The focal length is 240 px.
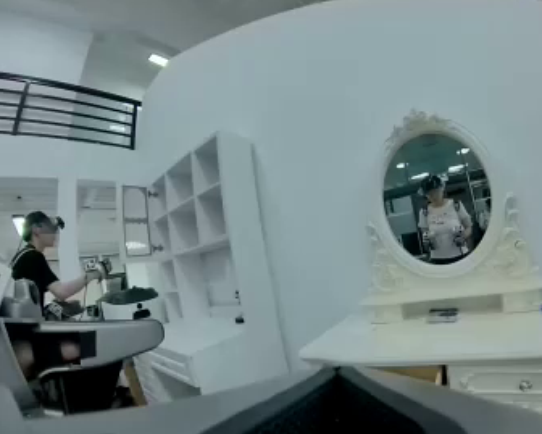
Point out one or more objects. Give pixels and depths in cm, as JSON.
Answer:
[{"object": "table", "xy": [494, 342], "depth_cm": 41.1}]

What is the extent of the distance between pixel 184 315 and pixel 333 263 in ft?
4.031

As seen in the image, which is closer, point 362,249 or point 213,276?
point 362,249

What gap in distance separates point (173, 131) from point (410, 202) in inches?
93.60

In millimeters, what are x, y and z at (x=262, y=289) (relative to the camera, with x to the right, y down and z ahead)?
(-61, 422, 1407)

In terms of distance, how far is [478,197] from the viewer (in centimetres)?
73.5

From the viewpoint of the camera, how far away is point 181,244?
186.9 centimetres

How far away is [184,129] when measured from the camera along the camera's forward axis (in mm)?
2332

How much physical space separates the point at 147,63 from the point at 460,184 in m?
6.307

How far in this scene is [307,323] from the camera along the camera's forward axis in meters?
1.284

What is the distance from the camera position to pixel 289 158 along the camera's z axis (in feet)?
4.638

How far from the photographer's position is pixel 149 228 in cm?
204.0

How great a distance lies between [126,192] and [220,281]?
41.55 inches

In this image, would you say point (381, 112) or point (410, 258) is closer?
point (410, 258)

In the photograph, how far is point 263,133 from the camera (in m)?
1.574

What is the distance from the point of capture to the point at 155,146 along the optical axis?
110.90 inches

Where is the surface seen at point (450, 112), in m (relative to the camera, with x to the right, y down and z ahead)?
(0.723, -0.471, 0.813)

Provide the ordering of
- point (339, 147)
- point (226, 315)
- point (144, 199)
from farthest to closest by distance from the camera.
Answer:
1. point (144, 199)
2. point (226, 315)
3. point (339, 147)
